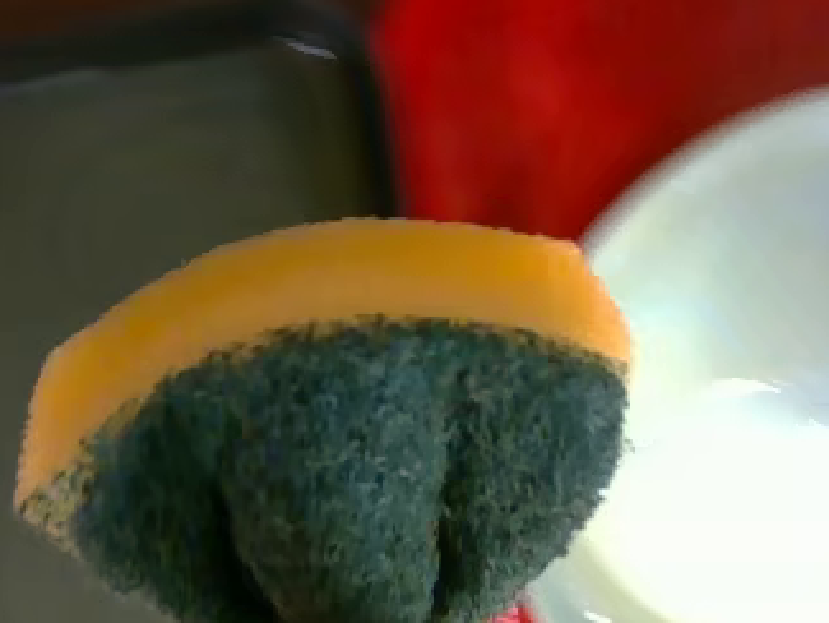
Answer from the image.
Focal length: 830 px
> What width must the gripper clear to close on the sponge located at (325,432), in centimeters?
4.3 centimeters.
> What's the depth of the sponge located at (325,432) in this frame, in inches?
2.6 inches.
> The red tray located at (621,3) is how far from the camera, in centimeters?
20.2 centimeters.
